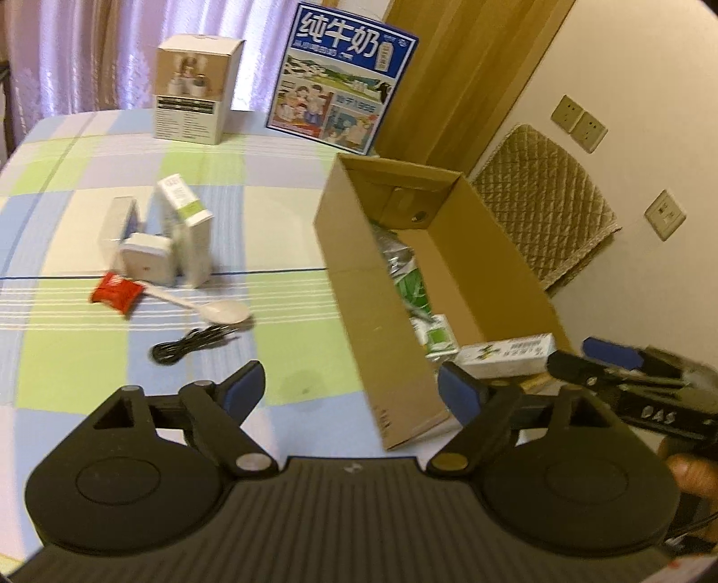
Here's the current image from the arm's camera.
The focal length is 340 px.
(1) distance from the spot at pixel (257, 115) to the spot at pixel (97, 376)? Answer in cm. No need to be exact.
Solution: About 60 cm.
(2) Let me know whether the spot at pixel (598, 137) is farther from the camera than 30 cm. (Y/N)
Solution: Y
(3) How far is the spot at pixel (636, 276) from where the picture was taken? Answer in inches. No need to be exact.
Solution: About 22 in.
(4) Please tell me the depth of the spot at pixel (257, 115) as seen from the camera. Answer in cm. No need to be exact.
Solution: Estimated at 62 cm.
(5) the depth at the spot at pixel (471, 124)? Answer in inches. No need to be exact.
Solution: Looks like 33 in.
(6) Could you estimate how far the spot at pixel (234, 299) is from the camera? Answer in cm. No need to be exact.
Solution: Looks like 37 cm.
